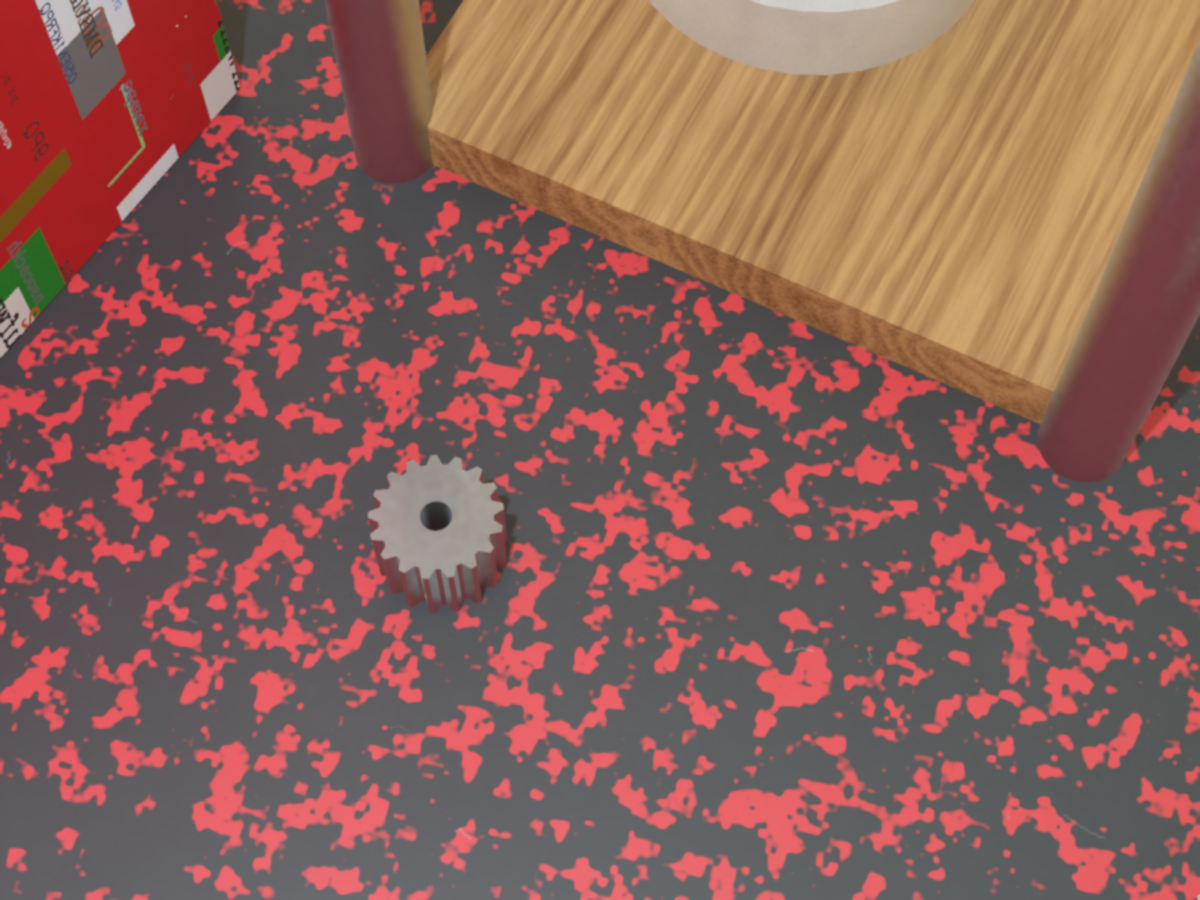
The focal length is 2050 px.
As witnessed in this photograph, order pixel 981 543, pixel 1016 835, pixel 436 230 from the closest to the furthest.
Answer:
pixel 1016 835 → pixel 981 543 → pixel 436 230

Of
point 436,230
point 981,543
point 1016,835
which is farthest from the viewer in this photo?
point 436,230

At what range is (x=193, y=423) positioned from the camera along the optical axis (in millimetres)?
472

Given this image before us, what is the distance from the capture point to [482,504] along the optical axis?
44.1cm

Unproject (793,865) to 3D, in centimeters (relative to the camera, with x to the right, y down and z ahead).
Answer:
(4.0, 8.6, 42.6)

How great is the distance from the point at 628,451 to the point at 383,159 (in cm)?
9.4

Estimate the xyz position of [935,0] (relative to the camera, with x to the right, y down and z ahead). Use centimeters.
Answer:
(7.9, -10.6, 48.3)

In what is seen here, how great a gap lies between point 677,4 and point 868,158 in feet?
0.196

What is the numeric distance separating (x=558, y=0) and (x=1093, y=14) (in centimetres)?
13.1

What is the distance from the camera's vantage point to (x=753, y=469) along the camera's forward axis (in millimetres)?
467

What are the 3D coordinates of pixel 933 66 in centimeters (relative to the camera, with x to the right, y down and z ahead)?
(8.1, -9.3, 49.7)

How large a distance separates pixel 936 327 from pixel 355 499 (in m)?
0.137

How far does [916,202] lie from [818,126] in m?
0.031

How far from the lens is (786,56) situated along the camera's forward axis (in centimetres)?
49.0

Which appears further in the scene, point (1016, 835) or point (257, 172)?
point (257, 172)

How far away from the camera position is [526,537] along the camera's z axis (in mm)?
459

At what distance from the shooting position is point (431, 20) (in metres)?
0.523

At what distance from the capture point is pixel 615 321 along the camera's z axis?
1.587 ft

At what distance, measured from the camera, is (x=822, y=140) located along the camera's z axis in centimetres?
48.7

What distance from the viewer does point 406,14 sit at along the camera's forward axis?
449 millimetres

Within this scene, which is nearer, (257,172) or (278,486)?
(278,486)

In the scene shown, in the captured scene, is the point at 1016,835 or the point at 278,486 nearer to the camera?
the point at 1016,835

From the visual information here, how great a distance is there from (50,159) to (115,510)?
0.079m
